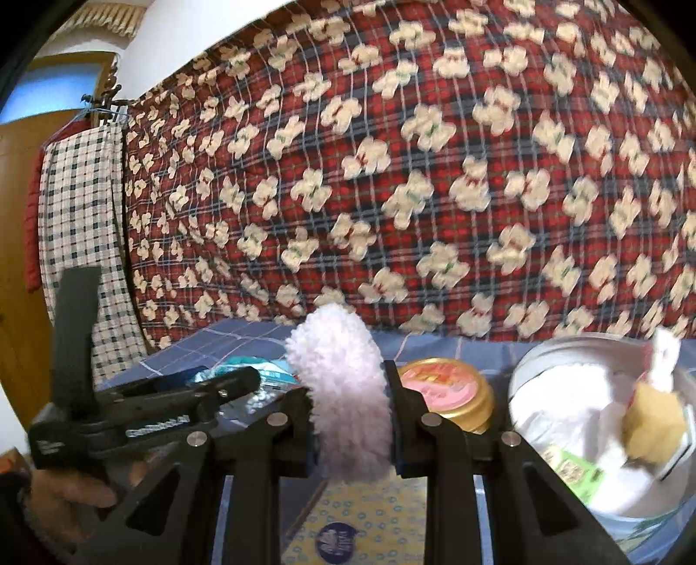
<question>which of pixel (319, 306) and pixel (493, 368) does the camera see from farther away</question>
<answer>pixel (319, 306)</answer>
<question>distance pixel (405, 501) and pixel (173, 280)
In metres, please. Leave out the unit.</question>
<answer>0.827</answer>
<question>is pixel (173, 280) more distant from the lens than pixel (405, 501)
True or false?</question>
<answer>True</answer>
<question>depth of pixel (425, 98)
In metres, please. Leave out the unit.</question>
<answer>0.298</answer>
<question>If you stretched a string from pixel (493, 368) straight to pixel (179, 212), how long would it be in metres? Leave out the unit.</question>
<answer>0.734</answer>
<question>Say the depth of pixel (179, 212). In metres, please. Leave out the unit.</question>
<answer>0.544</answer>
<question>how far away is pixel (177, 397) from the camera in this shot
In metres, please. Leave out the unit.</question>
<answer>0.107</answer>
